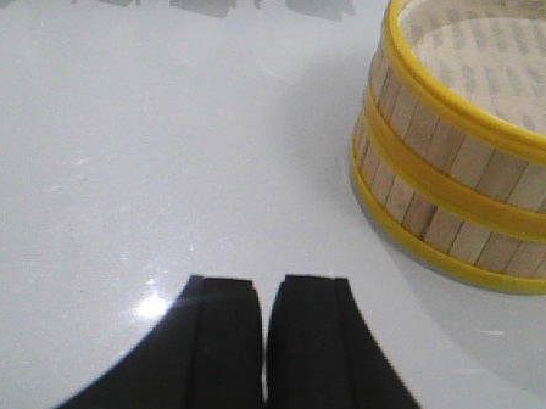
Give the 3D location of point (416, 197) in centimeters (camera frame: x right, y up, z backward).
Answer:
(9.3, 0.4, -38.9)

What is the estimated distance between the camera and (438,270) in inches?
16.20

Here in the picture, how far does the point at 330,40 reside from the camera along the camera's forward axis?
1.932ft

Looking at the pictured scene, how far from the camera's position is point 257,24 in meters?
0.595

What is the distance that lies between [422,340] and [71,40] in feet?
1.326

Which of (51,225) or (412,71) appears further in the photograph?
(51,225)

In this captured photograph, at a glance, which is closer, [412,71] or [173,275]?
[412,71]

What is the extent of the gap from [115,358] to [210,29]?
1.153 ft

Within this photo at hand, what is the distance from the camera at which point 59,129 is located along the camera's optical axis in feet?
1.539

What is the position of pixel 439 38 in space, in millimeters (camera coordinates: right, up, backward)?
(119, 119, -427)

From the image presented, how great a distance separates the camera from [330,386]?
0.084 meters

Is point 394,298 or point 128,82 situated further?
point 128,82

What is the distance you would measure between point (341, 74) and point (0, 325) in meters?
0.355

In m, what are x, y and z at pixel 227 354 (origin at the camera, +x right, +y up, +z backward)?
(-0.007, -0.023, -0.090)

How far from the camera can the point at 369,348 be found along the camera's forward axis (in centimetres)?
9.3

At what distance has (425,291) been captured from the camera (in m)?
0.399

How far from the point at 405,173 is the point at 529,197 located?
0.077 meters

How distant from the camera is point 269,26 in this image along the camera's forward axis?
0.595m

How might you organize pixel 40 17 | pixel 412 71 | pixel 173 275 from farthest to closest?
pixel 40 17 > pixel 173 275 > pixel 412 71

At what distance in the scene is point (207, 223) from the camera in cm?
42.1

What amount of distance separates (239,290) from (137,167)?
1.174 feet

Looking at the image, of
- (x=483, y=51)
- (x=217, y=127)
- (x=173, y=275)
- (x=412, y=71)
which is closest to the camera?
(x=412, y=71)

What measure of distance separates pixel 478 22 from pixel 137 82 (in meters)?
0.283
